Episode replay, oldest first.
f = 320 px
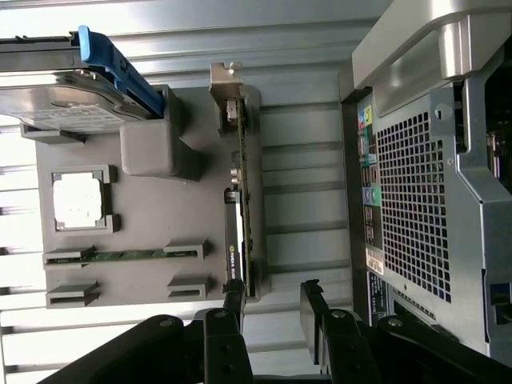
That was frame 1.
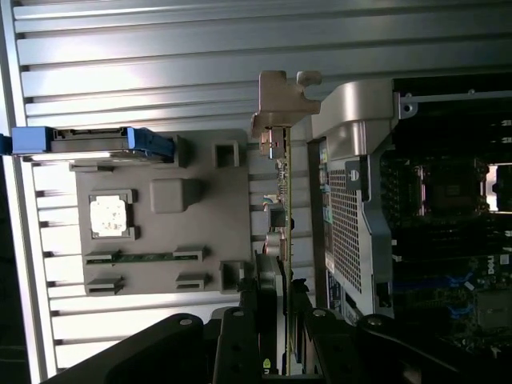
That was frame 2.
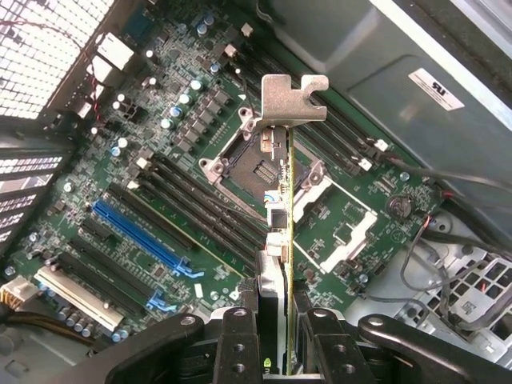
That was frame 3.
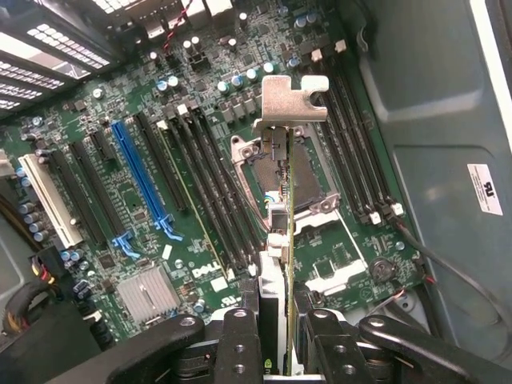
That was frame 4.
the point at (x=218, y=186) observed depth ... 11 inches
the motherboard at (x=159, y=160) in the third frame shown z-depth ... 11 inches
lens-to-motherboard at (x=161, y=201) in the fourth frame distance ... 11 inches
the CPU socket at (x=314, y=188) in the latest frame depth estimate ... 11 inches
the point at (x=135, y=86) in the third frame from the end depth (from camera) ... 16 inches
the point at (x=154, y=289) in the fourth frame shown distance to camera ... 11 inches
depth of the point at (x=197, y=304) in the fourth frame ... 12 inches
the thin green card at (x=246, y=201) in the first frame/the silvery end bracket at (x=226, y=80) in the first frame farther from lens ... The thin green card
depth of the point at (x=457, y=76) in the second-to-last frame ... 5 inches
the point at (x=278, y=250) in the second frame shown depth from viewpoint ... 6 inches
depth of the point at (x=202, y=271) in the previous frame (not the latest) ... 12 inches
